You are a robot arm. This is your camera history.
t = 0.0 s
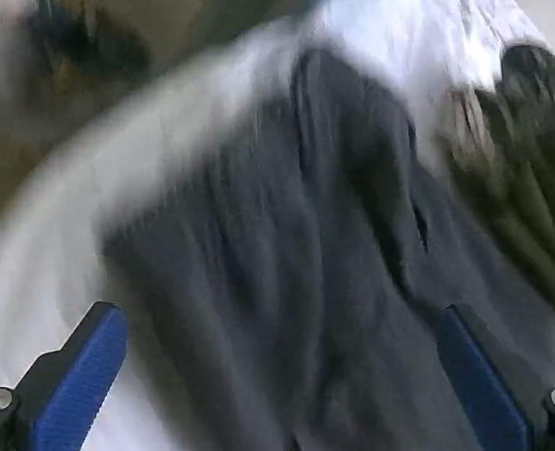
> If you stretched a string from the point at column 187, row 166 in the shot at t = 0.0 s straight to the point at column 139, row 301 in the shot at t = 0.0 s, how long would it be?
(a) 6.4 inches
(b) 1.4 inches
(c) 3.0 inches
(c) 3.0 inches
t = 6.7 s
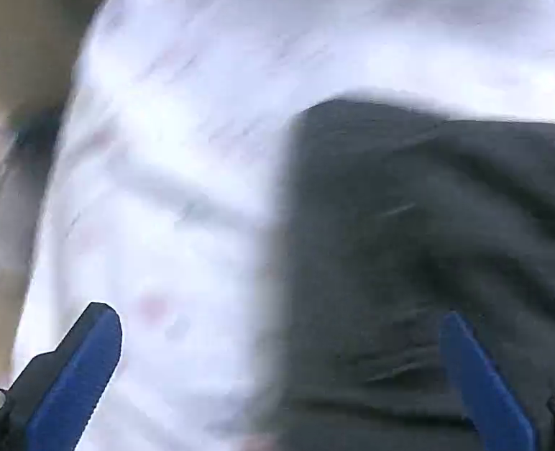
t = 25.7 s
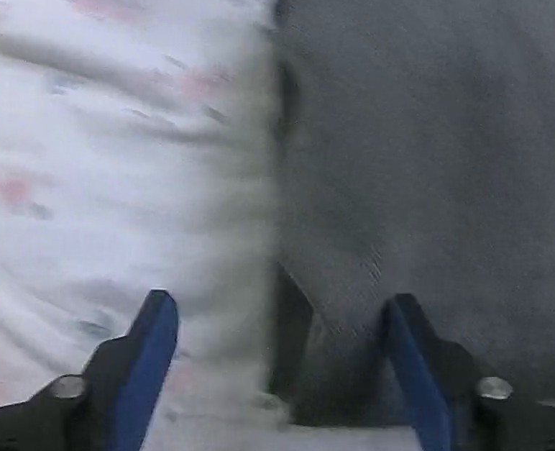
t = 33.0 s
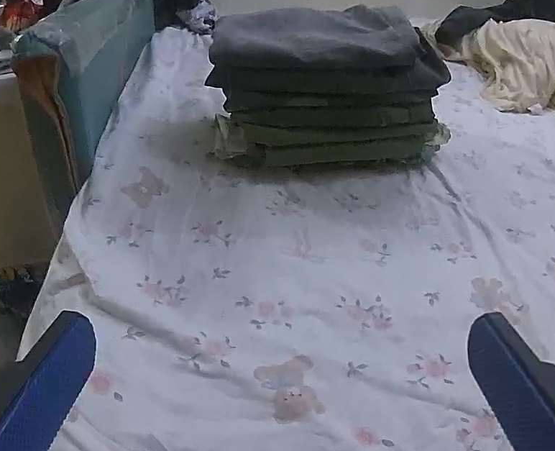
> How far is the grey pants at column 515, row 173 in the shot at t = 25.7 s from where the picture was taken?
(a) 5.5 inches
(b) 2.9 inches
(a) 5.5 inches
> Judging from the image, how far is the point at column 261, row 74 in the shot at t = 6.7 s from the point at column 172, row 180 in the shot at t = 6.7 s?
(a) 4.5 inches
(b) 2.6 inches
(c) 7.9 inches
(a) 4.5 inches
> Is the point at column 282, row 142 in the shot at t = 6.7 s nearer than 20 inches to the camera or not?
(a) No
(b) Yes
(b) Yes
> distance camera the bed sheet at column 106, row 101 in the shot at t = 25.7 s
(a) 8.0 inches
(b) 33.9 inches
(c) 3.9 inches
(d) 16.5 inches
(a) 8.0 inches
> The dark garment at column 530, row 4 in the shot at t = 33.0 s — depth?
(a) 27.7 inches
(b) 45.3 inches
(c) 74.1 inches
(b) 45.3 inches
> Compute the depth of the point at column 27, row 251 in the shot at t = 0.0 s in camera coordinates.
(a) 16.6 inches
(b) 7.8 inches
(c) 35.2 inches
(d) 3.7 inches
(b) 7.8 inches
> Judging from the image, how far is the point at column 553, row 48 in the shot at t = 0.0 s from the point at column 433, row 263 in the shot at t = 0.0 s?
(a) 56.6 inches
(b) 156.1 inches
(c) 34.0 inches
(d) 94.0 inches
(a) 56.6 inches
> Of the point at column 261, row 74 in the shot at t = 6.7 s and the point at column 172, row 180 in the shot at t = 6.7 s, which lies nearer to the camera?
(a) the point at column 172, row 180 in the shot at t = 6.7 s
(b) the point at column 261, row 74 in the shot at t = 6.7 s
(a) the point at column 172, row 180 in the shot at t = 6.7 s
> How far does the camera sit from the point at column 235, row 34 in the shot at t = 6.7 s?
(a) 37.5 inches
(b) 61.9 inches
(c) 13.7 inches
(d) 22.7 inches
(c) 13.7 inches
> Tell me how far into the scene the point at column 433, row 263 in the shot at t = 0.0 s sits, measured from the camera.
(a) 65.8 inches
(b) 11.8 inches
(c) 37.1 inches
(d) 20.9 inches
(b) 11.8 inches
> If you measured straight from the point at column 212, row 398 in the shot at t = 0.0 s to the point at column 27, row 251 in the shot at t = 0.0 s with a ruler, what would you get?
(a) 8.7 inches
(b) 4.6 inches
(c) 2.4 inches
(b) 4.6 inches
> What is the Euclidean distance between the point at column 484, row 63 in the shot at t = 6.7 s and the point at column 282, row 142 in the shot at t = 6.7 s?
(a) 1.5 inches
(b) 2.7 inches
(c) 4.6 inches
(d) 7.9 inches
(d) 7.9 inches
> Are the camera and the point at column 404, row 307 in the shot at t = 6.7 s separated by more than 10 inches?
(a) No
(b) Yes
(a) No
